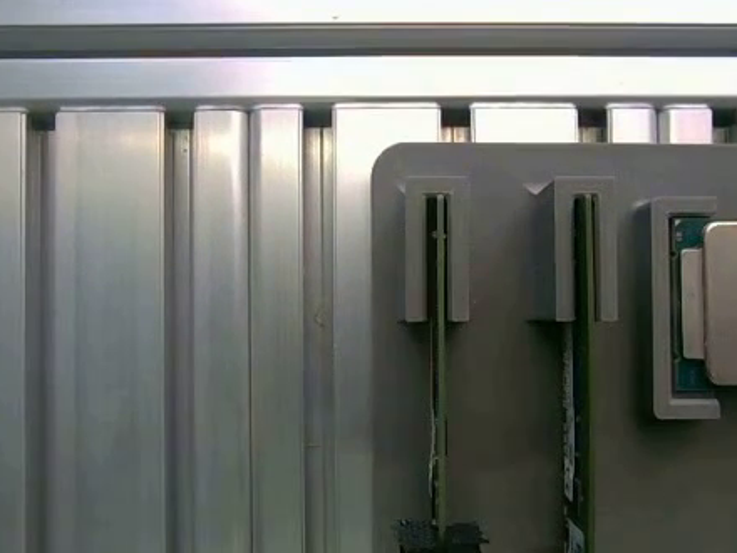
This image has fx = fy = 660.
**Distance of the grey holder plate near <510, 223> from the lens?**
18.1 cm

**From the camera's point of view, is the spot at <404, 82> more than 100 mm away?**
yes

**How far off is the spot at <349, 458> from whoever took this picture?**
18.4 cm

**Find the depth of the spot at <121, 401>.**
19.0 cm

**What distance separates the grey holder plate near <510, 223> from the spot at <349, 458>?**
7.9 cm

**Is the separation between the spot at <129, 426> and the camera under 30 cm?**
yes

